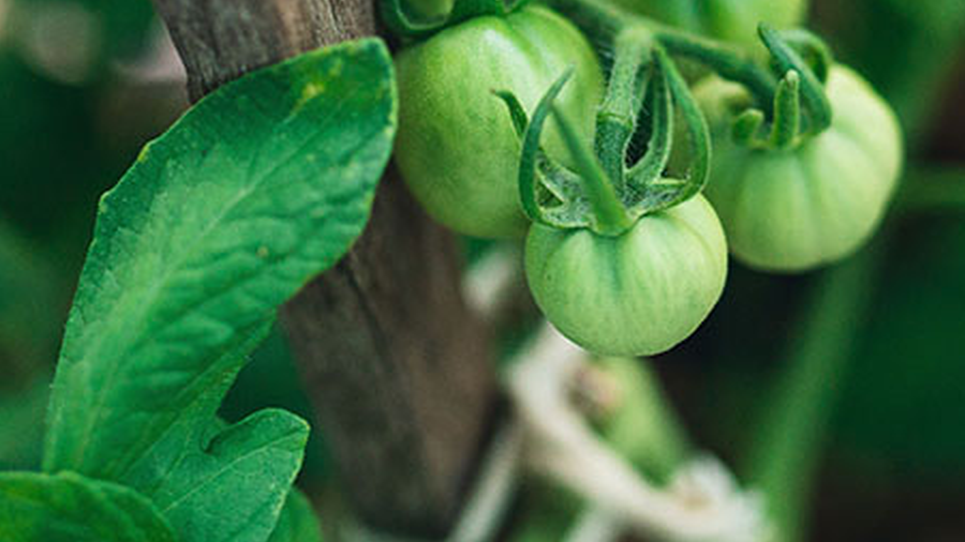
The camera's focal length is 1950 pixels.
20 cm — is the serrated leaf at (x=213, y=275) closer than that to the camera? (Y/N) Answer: N
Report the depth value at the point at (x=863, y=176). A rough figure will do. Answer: Approx. 29 cm
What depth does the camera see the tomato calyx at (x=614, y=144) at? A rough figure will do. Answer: Approx. 26 cm
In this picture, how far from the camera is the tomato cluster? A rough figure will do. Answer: Approx. 26 cm
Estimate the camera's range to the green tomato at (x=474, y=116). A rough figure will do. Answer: Approx. 26 cm
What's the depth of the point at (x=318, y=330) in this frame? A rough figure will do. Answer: Approx. 30 cm
